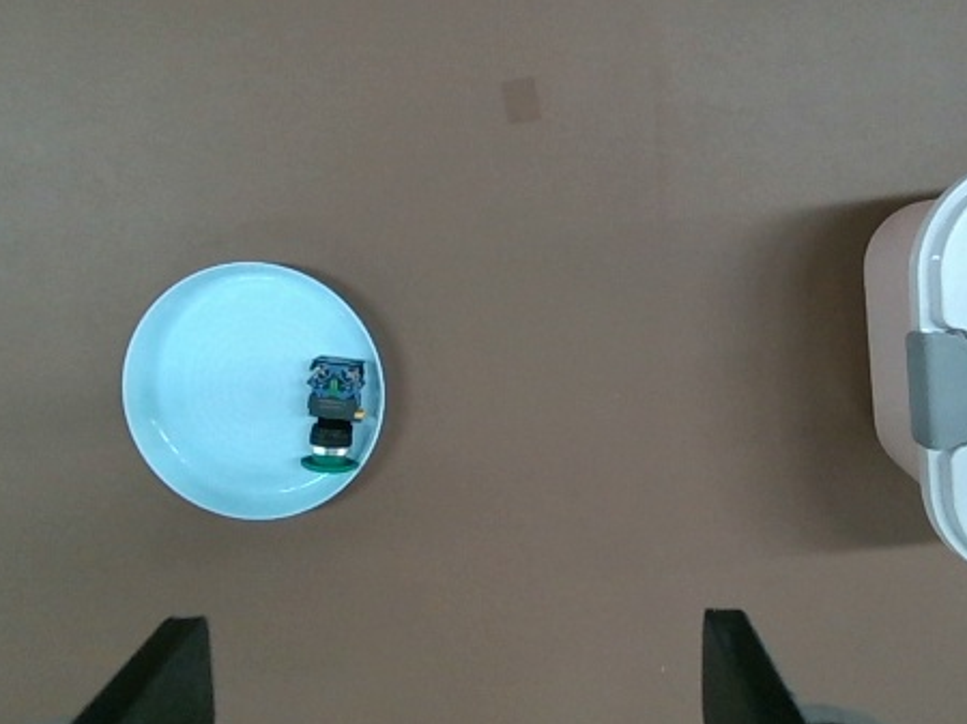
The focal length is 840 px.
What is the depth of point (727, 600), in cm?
61.7
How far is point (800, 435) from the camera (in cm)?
60.4
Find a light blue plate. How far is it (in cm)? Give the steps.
Position in the image: (222, 346)
Endpoints: (123, 391), (381, 391)
Span in pixels = 381 − 123 = 258 px
True span ≈ 18.2 cm
Depth = focal length × true span / span in pixels = 840 × 18.2 / 258 = 59.3 cm
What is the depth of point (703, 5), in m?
0.573
